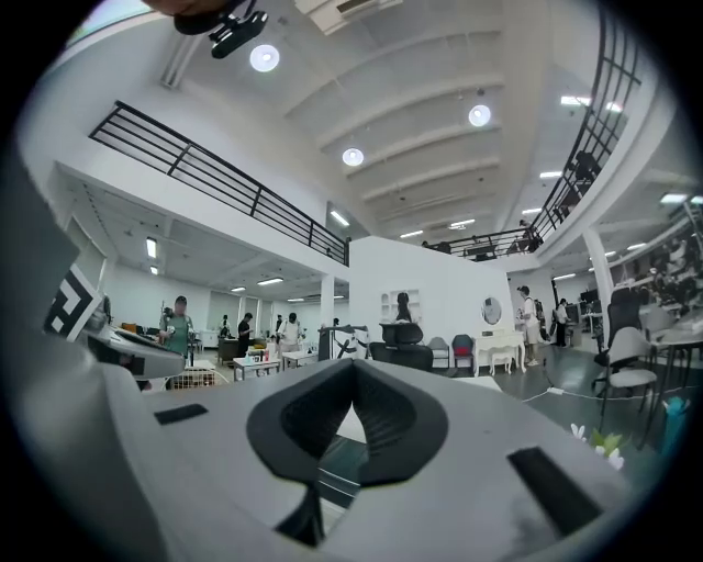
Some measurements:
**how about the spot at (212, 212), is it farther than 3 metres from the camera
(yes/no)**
no

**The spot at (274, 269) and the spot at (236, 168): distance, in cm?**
277.2 centimetres

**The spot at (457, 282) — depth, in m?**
3.424 metres

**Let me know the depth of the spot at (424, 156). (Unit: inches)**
184.7 inches

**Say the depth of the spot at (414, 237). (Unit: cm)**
865.3 centimetres

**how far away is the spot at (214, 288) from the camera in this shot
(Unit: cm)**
581.2 centimetres

